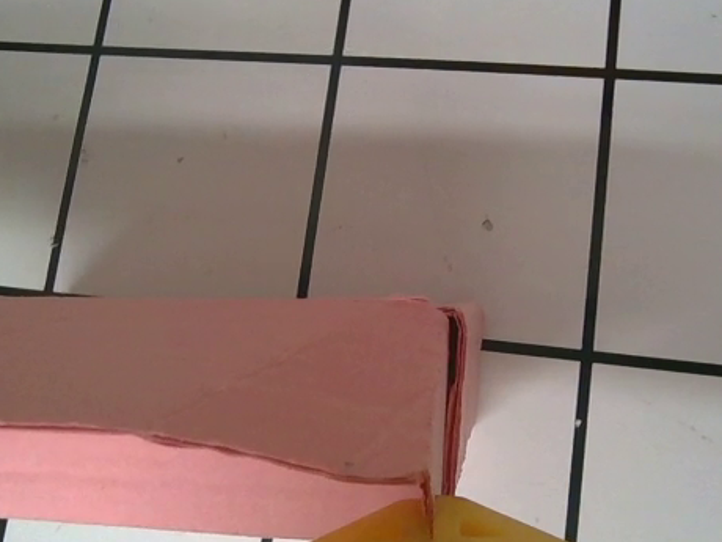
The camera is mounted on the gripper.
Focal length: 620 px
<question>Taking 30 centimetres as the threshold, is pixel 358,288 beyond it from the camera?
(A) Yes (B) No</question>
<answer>B</answer>
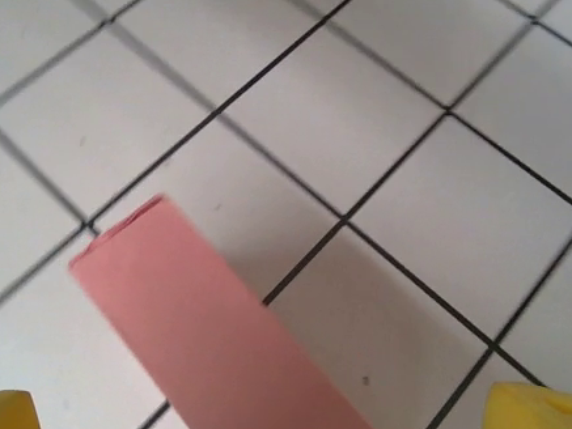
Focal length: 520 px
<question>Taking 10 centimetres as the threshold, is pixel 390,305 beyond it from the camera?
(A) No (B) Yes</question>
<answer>B</answer>
